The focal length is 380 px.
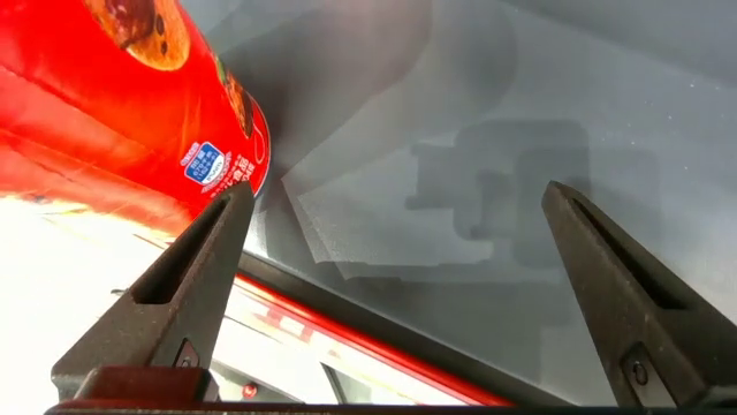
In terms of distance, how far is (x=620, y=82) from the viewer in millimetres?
160

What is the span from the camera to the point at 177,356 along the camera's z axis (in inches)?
2.95

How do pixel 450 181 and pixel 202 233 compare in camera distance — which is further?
pixel 450 181

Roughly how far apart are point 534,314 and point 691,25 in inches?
5.62

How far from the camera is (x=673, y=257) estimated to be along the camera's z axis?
0.471ft

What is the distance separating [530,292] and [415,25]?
120 millimetres

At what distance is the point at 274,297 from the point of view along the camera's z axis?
0.457 feet

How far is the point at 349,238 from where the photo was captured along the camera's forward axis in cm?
14.4

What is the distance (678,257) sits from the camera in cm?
14.4

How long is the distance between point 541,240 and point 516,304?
26mm

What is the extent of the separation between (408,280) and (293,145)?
0.228 ft

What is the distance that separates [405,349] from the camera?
0.136 meters

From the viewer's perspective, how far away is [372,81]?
16.0 cm

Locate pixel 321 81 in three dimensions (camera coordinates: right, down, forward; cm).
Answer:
(-2.1, -5.3, 16.0)

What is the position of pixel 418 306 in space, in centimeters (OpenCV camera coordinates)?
(1.7, 3.6, 13.8)

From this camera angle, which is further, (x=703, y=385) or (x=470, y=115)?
(x=470, y=115)

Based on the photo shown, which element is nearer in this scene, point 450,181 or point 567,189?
point 567,189

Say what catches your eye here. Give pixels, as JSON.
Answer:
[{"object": "red can", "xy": [127, 104]}]
